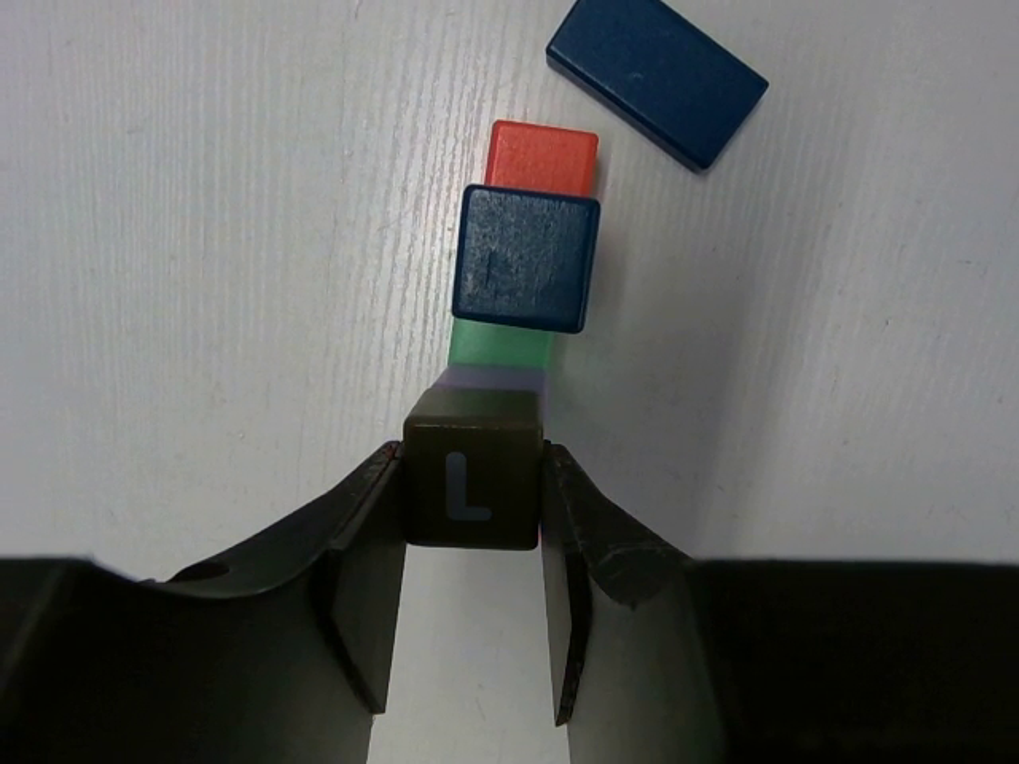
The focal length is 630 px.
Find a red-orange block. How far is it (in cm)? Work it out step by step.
Position in the image: (532, 158)
Edge pixels: (490, 152), (594, 165)
Size in the image = √((594 - 490)² + (165 - 152)²) = 105 px
True size ≈ 2.9 cm
Distance from the camera = focal length × true size / size in the image = 630 × 2.9 / 105 = 17.4 cm
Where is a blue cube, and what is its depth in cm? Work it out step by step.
Position in the image: (526, 250)
Edge pixels: (516, 325), (533, 192)
Size in the image = √((533 - 516)² + (325 - 192)²) = 134 px
True size ≈ 2.9 cm
Distance from the camera = focal length × true size / size in the image = 630 × 2.9 / 134 = 13.6 cm
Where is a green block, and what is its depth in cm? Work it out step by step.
Position in the image: (480, 343)
Edge pixels: (450, 340), (550, 355)
Size in the image = √((550 - 450)² + (355 - 340)²) = 101 px
True size ≈ 2.9 cm
Distance from the camera = focal length × true size / size in the image = 630 × 2.9 / 101 = 18.1 cm
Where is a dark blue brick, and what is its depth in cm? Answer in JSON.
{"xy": [634, 54], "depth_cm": 18.0}
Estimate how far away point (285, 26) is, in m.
0.20
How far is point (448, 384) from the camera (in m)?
0.16
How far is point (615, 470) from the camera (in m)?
0.22
